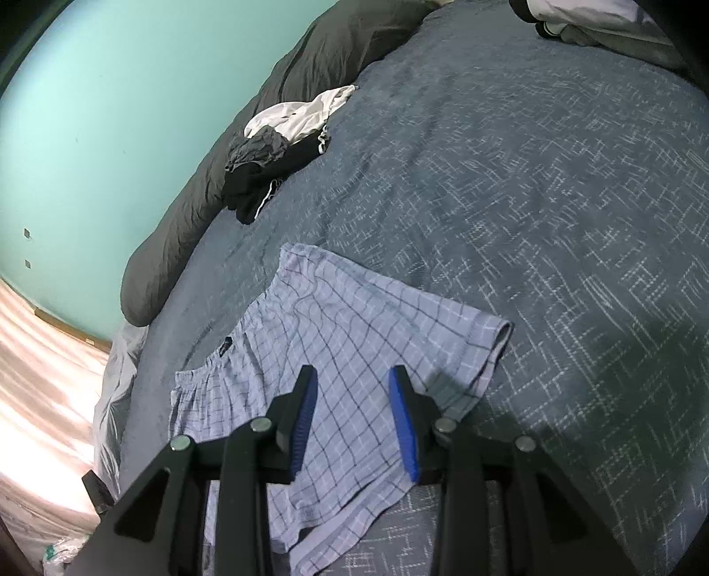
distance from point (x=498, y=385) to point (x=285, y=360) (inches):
6
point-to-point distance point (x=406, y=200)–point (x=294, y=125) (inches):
23
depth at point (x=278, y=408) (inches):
4
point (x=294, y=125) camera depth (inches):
23
